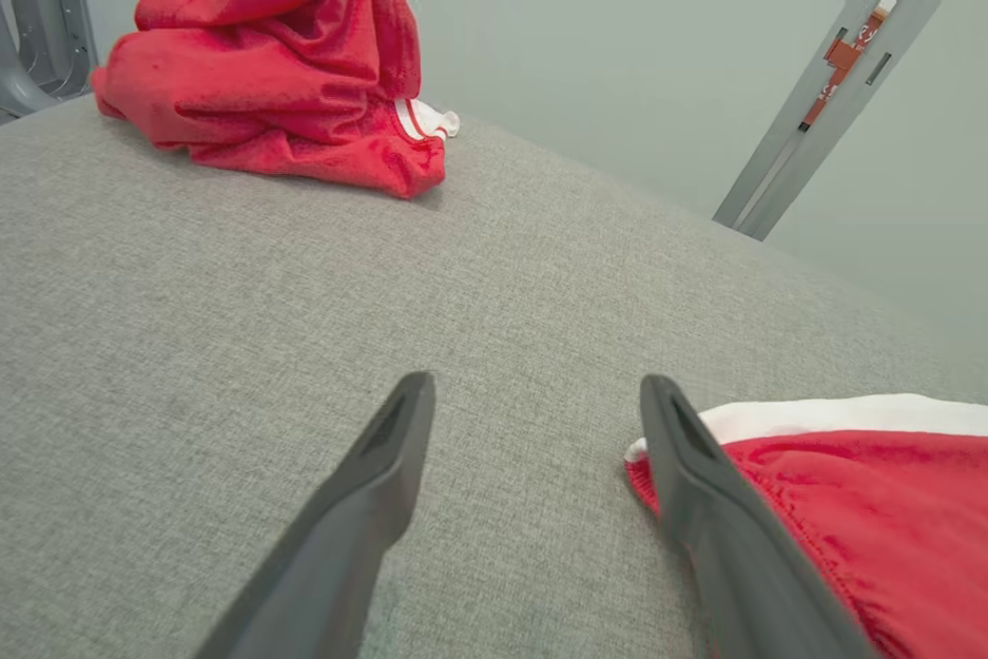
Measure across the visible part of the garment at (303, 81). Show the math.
Real size: about 17.0 cm
Endpoints: (112, 50), (419, 101)
Apparent size = sqrt((419 - 112)^2 + (101 - 50)^2) = 311 px
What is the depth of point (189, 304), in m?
0.201
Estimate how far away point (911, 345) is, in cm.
35.8
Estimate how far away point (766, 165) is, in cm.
67.0
